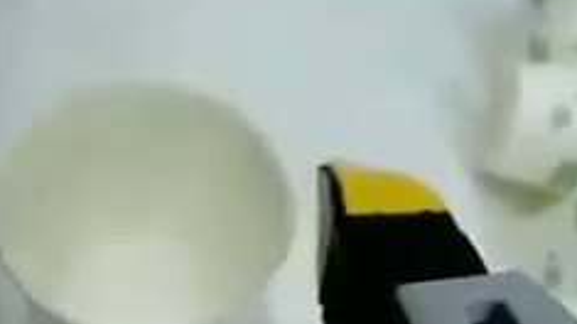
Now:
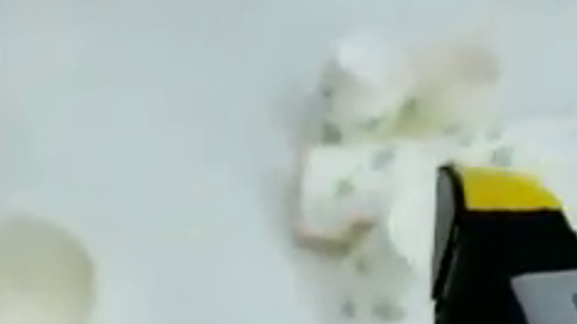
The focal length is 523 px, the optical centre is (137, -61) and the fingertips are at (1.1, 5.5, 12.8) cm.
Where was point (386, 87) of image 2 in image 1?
out of view
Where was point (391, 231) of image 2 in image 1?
out of view
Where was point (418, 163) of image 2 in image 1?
out of view
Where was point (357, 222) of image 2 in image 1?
[566, 163]
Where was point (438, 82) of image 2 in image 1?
out of view
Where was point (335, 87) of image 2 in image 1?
out of view
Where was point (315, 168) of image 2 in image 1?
[526, 87]
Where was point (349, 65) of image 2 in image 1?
out of view
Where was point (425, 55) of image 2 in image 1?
out of view
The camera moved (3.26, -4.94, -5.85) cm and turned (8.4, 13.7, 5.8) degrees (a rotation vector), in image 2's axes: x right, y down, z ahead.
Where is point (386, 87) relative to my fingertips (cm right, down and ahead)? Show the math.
In image 1: out of view, so can't triangulate
Depth by eye: about 27.4 cm
Right of the camera: about 14.7 cm
Down from the camera: about 8.7 cm
From the fingertips = (right, down, depth) - fingertips = (14.7, 8.7, 27.4) - (1.1, 5.5, 12.8) = (13.6, 3.2, 14.6) cm
Would the fingertips close on that exact spot? no
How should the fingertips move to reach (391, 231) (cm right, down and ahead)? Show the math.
In image 1: out of view, so can't triangulate
Depth by eye: about 17.6 cm
Right of the camera: about 10.7 cm
Down from the camera: about 12.4 cm
From the fingertips = (right, down, depth) - fingertips = (10.7, 12.4, 17.6) - (1.1, 5.5, 12.8) = (9.6, 6.9, 4.8) cm
Would the fingertips close on that exact spot? no
